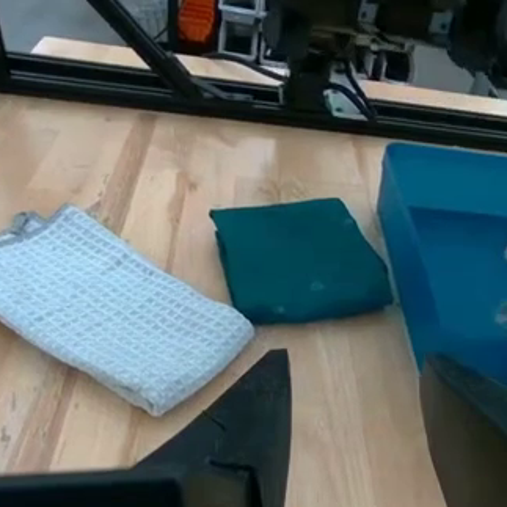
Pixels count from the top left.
Input: The gripper must shift which way to line up with the dark teal cloth at (303,267), left or right?
Output: Left
Input: Give the along-axis distance from the fingertip plane to the dark teal cloth at (303,267). In centimeters, please.
Output: 29.4 cm
